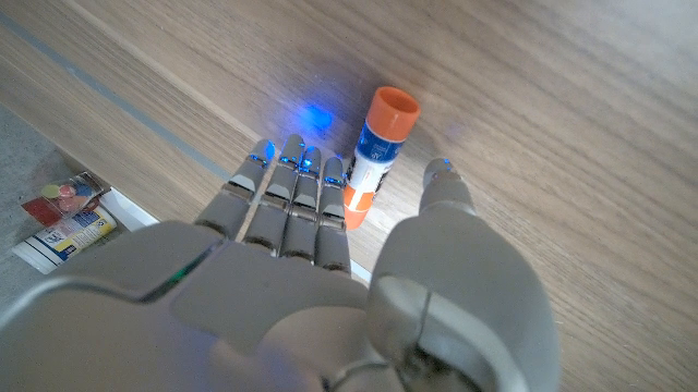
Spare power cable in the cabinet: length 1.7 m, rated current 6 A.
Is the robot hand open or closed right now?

The hand is open, with its fingers extended and the thumb apart from them.

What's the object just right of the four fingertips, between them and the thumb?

An orange, white and blue glue stick.

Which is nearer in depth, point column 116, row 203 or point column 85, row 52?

point column 85, row 52

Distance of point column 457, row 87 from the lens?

roughly 13.2 cm

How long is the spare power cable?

The spare power cable is 1.7 m long.

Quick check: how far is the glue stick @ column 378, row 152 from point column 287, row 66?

roughly 8.8 cm

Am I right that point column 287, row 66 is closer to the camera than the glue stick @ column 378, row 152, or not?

no

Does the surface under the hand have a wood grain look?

Yes, it has a light wood grain.

